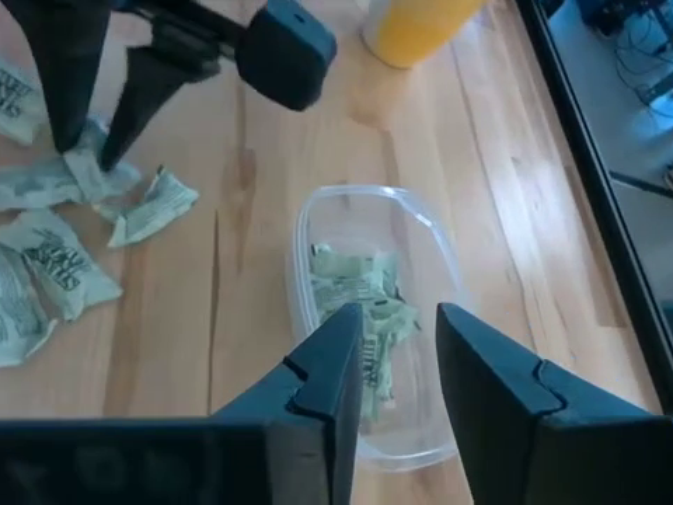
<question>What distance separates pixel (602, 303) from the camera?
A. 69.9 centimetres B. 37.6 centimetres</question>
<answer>B. 37.6 centimetres</answer>
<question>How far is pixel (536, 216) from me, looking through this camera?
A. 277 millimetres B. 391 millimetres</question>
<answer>B. 391 millimetres</answer>
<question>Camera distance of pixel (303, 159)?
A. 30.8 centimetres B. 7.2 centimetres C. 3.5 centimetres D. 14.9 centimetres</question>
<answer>A. 30.8 centimetres</answer>
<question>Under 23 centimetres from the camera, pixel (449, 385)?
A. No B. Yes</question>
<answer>B. Yes</answer>
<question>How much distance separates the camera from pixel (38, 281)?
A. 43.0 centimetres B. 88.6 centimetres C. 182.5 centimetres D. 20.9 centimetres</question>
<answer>D. 20.9 centimetres</answer>
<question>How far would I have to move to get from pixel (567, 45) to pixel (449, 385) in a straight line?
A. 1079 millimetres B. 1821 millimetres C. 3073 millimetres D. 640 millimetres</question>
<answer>C. 3073 millimetres</answer>
